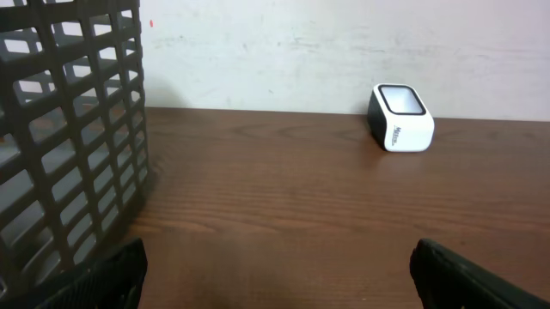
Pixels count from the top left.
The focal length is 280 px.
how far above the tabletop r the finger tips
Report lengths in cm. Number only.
16.7

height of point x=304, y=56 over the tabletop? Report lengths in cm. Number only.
11.9

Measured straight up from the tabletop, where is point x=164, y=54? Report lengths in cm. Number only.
11.0

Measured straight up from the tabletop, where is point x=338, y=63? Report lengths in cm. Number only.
11.0

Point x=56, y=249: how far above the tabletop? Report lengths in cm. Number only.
8.5

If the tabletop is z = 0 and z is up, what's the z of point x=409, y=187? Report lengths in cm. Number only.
0.0

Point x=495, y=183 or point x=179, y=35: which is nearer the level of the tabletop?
point x=495, y=183

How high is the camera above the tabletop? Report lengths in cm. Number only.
24.6

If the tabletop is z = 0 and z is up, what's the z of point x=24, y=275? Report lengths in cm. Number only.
9.3

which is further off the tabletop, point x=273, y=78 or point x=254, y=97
point x=273, y=78

